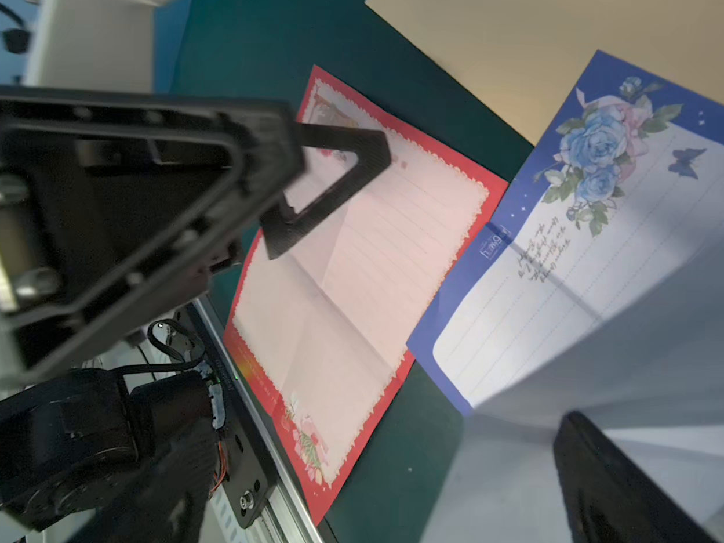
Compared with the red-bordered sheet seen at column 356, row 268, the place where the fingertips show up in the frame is lower.
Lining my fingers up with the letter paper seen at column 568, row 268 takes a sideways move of 3.3 in to the right.
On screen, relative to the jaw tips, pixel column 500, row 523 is lower.
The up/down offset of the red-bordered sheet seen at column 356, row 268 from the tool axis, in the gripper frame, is 1.8 in down.
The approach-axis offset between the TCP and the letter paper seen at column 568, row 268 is 3.1 in.
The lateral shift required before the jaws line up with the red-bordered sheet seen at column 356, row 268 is 0.5 in to the left.
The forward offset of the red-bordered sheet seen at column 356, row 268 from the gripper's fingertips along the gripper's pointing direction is 5.8 in.
